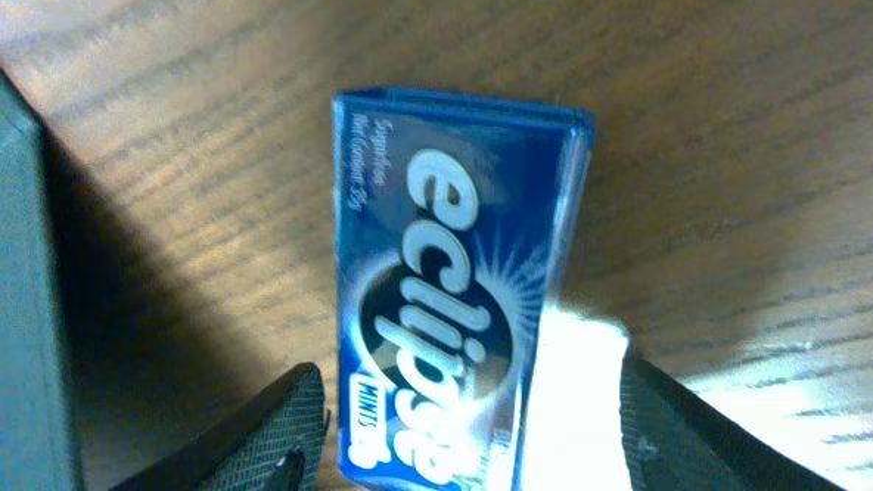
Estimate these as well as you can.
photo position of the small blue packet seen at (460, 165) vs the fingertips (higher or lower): higher
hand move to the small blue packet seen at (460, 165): left: 1 millimetre, up: 50 millimetres, back: 7 millimetres
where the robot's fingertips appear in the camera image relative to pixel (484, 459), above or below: above
